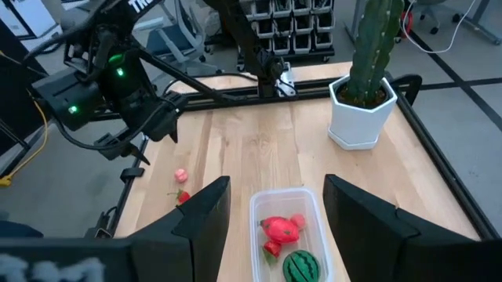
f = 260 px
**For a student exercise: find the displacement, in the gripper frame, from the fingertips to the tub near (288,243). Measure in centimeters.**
5.5 cm to the right, then 28.2 cm down, then 27.7 cm forward

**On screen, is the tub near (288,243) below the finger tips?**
yes

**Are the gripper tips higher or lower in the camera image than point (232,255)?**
higher

